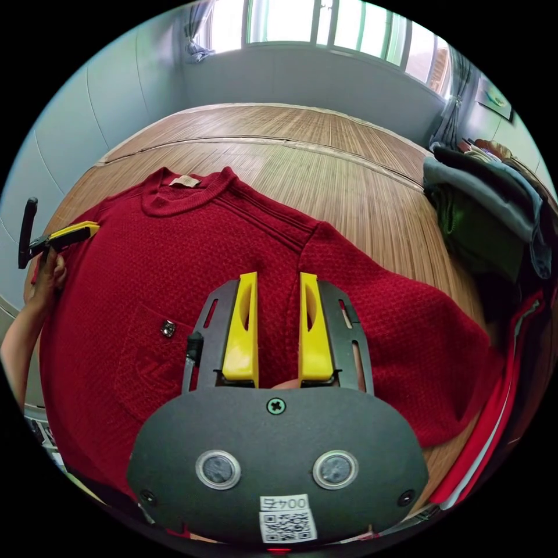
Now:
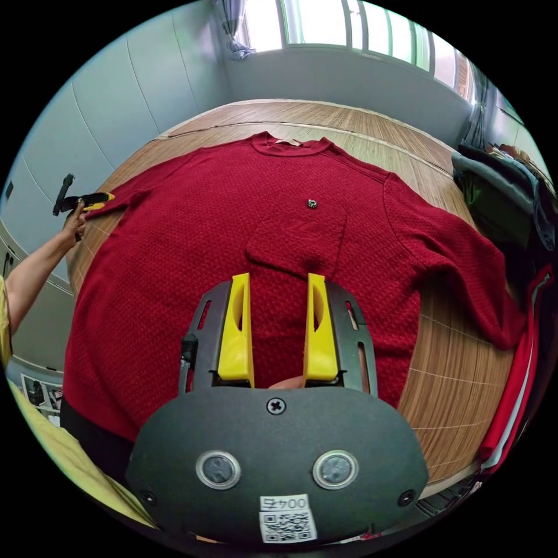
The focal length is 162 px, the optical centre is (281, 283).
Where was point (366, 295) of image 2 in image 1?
hidden
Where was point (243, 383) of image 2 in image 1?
on the gripper
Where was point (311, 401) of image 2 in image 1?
on the gripper
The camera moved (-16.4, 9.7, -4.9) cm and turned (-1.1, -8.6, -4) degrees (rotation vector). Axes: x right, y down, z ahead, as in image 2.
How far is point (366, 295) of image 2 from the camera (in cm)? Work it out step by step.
In image 1: hidden, so can't triangulate
Estimated depth ≈ 17.4 cm
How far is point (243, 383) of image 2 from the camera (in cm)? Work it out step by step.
In image 1: it moves with the camera, so can't triangulate
Estimated depth ≈ 6.1 cm
